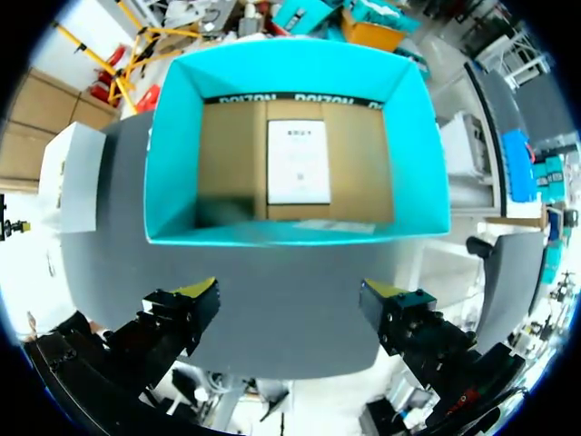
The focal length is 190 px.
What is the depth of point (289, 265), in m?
0.35
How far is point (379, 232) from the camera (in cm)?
23.3
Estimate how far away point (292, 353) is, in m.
0.35
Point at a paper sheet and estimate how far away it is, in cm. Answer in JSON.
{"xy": [299, 163], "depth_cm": 34.7}
